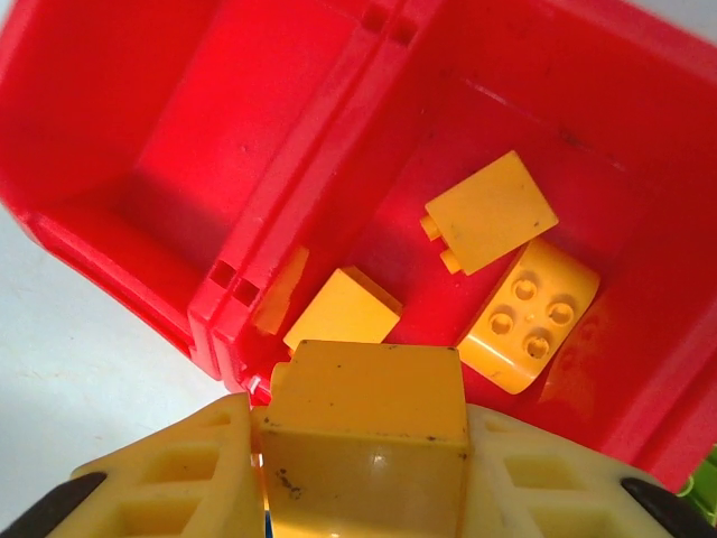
Prompt: Depth reading at the orange-yellow brick at (364, 432), in mm? Tell me briefly.
Response: 74 millimetres, roughly.

Prompt: Check: the surface at (435, 86) nearer than 100 millimetres to camera? Yes or no?
Response: No.

Prompt: What's the camera depth reading for the surface at (373, 305), in mm? Tell me briefly.
Response: It's roughly 173 millimetres from the lens.

Prompt: Is it the surface at (260, 160) or the surface at (534, 75) that's closer to the camera? Tell me briefly.
Response: It's the surface at (534, 75).

Prompt: Now determine: the surface at (307, 302) or the surface at (565, 482), which is farther from the camera? Tell me briefly.
Response: The surface at (307, 302) is more distant.

Prompt: Compute the depth of the surface at (272, 167) in camera coordinates. Use mm. Tell me briefly.
Response: Somewhere near 134 millimetres.

